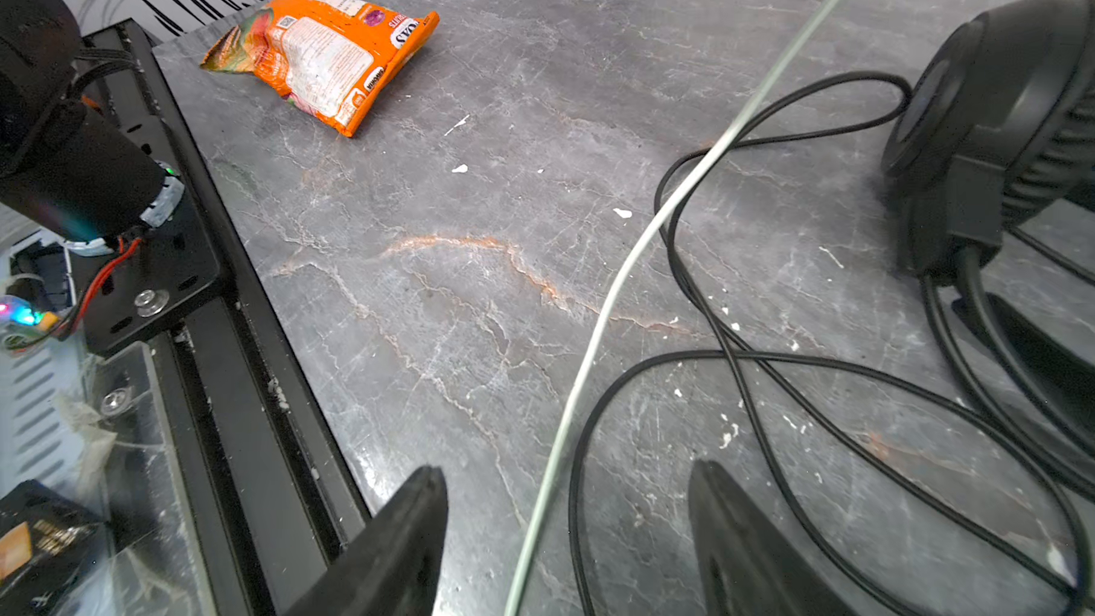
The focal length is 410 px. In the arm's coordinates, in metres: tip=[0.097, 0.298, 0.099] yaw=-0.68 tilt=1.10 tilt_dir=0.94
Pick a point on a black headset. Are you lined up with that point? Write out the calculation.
Black headset: at (1032, 86)
Spot straight below the gripper: (584, 519)
Offset right in the image: about 0.184 m
Offset up in the image: about 0.123 m
Image right, in the arm's axes = (cos(yaw), sin(yaw)) = (cos(-0.68), sin(-0.68)) = (0.778, -0.629)
Image up, in the arm's axes = (-sin(yaw), cos(yaw)) = (0.629, 0.778)
Move = offset right * image right + offset up * image up = 0.184 * (0.778, -0.629) + 0.123 * (0.629, 0.778) = (0.221, -0.020) m
Goal = tip + move = (0.097, 0.298) + (0.221, -0.020) = (0.318, 0.278) m
Distance to move = sqrt(0.221^2 + (-0.020)^2) = 0.222 m
Lined up (within 0.02 m)? 0.222 >= 0.02, so no
